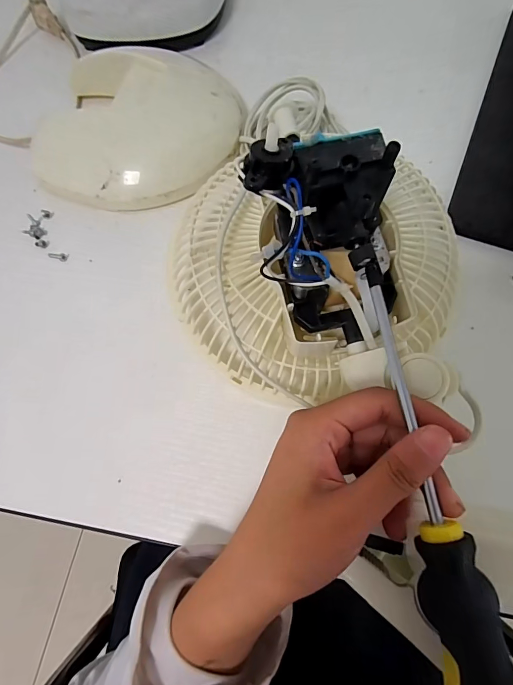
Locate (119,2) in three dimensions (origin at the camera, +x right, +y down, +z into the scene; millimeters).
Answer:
(-144, -356, 391)

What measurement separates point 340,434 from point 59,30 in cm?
56.0

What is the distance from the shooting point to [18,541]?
1.38 meters

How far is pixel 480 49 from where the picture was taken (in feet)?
1.30

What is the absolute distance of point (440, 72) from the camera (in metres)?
0.39

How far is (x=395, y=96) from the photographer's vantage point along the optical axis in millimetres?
379

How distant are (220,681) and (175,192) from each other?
1.133 ft

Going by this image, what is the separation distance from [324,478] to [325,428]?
0.86 inches

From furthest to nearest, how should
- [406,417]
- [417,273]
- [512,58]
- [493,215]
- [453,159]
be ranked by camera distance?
[512,58] > [453,159] > [493,215] > [417,273] > [406,417]

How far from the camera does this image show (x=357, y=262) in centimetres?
18.4

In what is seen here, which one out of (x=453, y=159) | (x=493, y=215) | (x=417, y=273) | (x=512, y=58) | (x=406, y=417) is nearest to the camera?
(x=406, y=417)

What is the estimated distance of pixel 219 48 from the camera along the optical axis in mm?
426

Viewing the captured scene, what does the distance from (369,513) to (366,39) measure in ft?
1.67

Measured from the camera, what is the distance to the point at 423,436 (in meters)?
0.15

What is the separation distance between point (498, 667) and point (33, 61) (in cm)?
62.5

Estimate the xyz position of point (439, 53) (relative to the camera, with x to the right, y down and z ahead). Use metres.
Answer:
(0.202, -0.317, 0.402)

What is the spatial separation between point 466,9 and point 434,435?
1.775 feet

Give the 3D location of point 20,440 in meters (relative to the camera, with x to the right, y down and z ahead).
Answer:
(-0.238, 0.099, 0.367)

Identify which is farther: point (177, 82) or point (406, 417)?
point (177, 82)

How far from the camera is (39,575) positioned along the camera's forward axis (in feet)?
4.60

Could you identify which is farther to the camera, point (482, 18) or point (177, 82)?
point (482, 18)

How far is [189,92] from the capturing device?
32.6cm

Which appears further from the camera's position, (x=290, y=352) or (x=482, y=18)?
(x=482, y=18)
